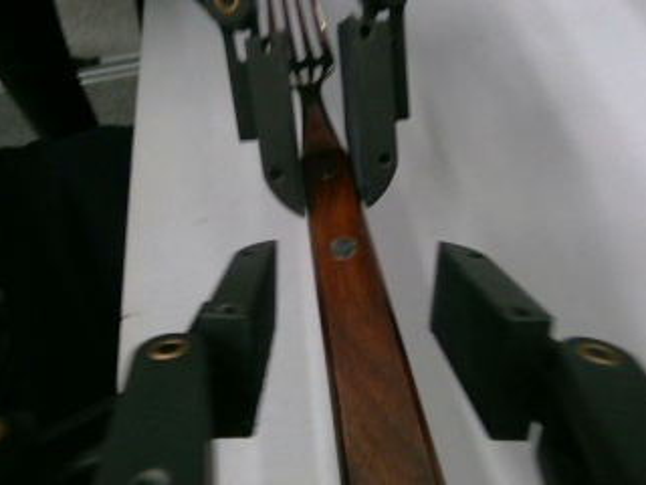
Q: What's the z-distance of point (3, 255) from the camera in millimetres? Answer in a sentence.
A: It's about 208 mm away.
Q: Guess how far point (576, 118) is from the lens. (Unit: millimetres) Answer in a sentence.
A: Point (576, 118) sits about 183 mm away.
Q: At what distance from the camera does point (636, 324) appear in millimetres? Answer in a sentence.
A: It's about 144 mm away.
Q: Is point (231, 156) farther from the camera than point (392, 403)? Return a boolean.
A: True
